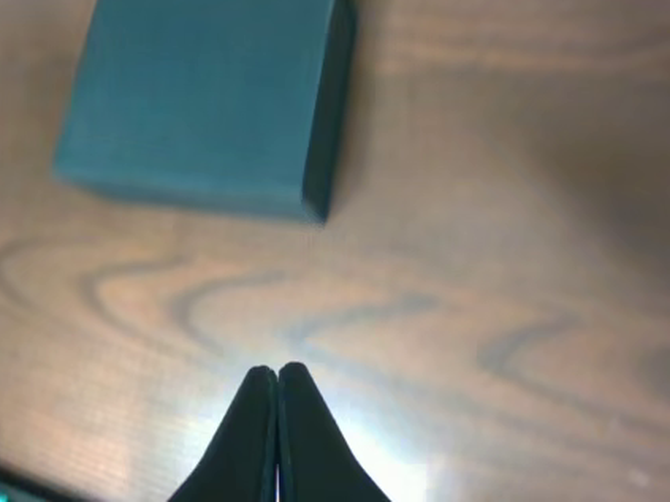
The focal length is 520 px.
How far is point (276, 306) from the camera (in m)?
0.40
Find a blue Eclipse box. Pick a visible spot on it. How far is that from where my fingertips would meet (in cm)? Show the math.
Where the fingertips would meet: at (268, 403), depth ~ 9.5 cm
Blue Eclipse box: at (201, 127), depth ~ 35.7 cm
Forward = object depth - fingertip depth = 35.7 - 9.5 = 26.2 cm
Right of the fingertips ~ -4.7 cm
Down from the fingertips ~ -9.5 cm
Straight-line distance = sqrt(forward**2 + right**2 + down**2) = sqrt(26.2**2 + (-4.7)**2 + (-9.5)**2) = 28.3 cm
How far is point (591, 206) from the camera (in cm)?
34.6
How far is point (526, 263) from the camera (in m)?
0.35
